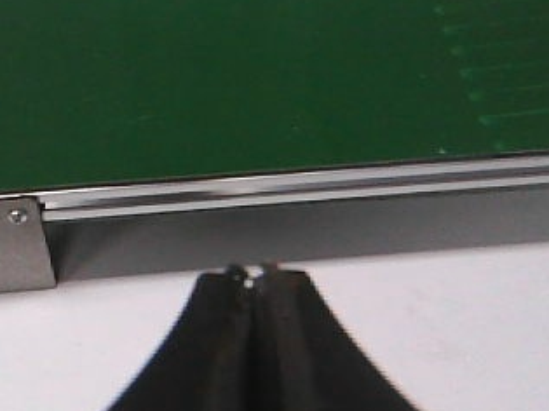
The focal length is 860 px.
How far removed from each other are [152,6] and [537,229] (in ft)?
0.739

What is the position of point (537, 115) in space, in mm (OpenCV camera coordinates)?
(118, -41, 390)

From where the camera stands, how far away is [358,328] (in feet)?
1.331

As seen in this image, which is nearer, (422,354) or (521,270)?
(422,354)

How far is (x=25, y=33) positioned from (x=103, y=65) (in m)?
0.044

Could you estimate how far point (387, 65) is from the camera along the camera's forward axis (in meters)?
0.403

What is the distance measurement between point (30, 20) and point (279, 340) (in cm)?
35.1

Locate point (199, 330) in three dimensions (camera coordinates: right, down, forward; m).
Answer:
(-0.008, 0.013, 0.094)

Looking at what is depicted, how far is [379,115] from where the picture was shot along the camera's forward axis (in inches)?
15.08

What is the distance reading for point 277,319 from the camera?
0.097 metres

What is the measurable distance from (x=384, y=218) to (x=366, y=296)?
0.047 metres

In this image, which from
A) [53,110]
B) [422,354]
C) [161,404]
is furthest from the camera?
[422,354]

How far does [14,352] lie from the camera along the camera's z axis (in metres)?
0.385

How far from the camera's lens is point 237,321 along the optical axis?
9.7 cm

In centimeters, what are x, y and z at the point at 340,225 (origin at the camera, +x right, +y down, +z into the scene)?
(3.4, 1.0, 43.8)

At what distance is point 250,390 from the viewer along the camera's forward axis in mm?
98

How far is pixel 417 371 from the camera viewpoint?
0.395 meters

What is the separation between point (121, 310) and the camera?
400 mm

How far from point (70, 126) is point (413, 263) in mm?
179

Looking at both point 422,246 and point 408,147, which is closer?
point 408,147

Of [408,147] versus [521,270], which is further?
[521,270]

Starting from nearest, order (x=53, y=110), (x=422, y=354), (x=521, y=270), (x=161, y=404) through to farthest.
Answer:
(x=161, y=404), (x=53, y=110), (x=422, y=354), (x=521, y=270)

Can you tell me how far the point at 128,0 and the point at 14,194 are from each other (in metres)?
0.126
